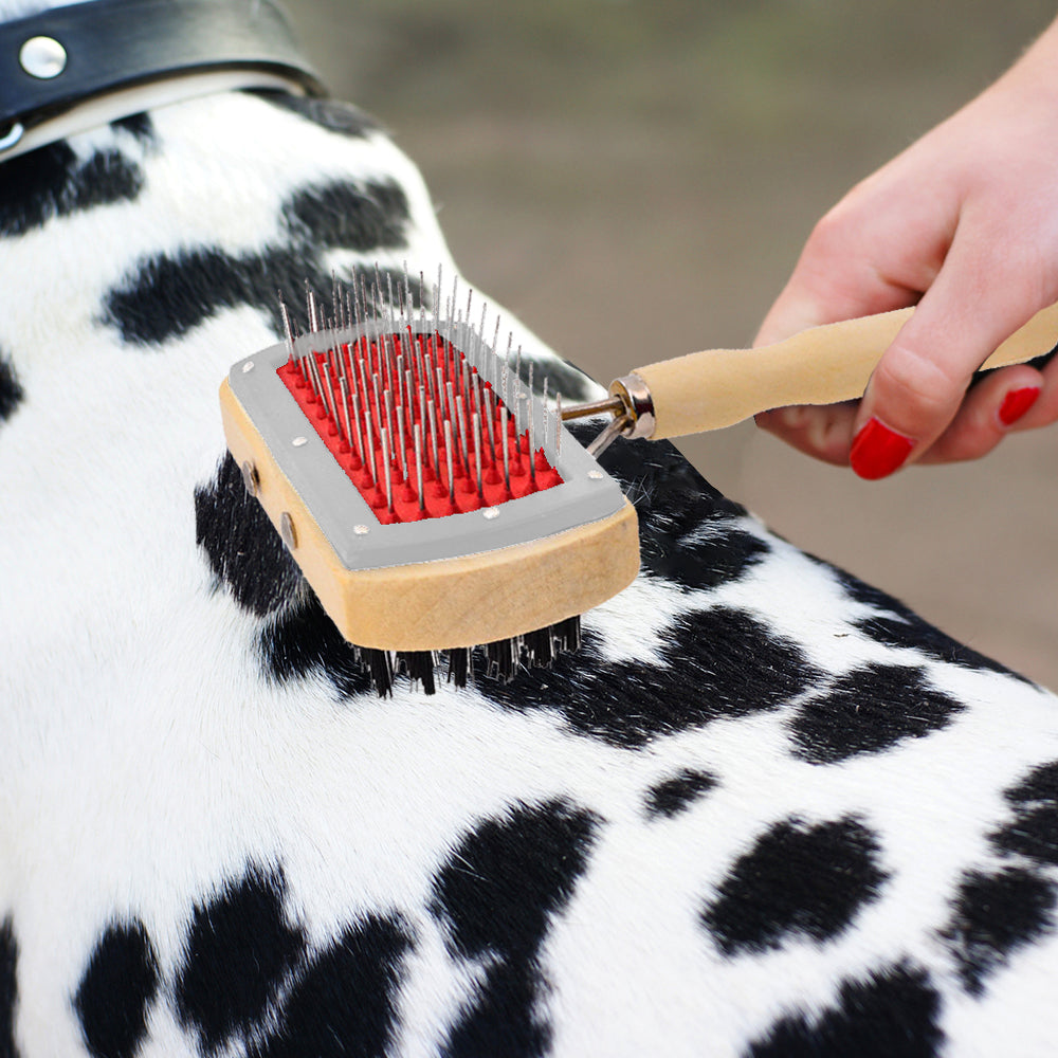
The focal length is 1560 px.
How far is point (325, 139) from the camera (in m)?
0.446
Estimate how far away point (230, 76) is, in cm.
43.0
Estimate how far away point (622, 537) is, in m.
0.341
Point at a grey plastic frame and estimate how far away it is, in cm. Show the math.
Pixel: (425, 534)
Opposite edges: (232, 391), (616, 512)
Apparent span = √((616 - 232)² + (512 - 391)²) = 403 px
True span ≈ 8.8 cm
Depth = focal length · true span / apparent span = 1560 · 8.8 / 403 = 34.1 cm
